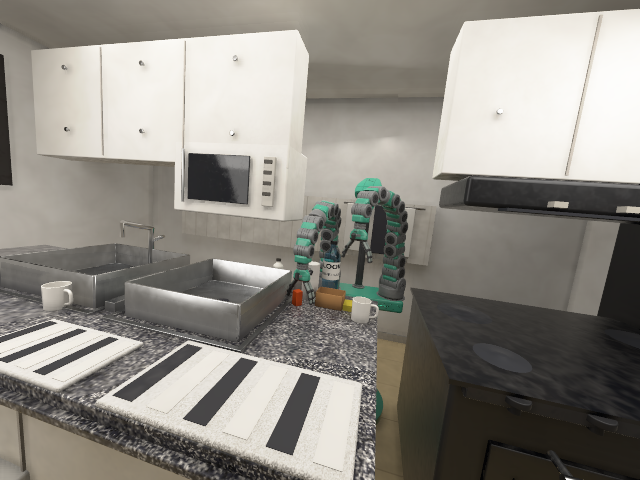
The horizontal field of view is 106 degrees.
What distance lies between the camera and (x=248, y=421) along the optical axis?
20.84 inches

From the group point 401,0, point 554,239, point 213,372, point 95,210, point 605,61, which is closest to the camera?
point 213,372

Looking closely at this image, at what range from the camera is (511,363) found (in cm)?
86.2

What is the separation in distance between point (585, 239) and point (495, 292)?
87.0 centimetres

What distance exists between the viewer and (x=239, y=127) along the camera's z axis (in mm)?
1420

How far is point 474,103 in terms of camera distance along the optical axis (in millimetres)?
1134

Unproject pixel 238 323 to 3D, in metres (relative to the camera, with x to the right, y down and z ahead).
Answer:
(-0.279, 0.286, 0.836)

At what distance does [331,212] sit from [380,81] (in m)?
1.638

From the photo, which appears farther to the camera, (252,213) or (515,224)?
(515,224)

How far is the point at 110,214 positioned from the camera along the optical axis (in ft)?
9.235

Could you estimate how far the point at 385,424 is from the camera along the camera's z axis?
164.3 cm

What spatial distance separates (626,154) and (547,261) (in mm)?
1664

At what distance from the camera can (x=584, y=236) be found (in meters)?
2.230

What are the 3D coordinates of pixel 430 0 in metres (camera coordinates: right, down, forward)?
(0.607, -1.316, 1.341)

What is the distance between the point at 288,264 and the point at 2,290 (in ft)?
7.022

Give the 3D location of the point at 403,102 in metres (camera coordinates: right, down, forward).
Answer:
(0.845, -1.392, 2.470)

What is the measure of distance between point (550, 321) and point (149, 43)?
2818mm

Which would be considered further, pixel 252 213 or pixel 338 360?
pixel 252 213

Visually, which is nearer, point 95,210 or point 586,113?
point 586,113

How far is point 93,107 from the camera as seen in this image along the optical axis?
1.652 meters

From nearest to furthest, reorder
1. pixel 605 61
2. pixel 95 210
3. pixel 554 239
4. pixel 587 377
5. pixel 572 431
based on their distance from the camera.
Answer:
pixel 572 431 → pixel 587 377 → pixel 605 61 → pixel 554 239 → pixel 95 210

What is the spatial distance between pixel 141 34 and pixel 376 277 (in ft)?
9.633

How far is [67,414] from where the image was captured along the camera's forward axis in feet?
1.845
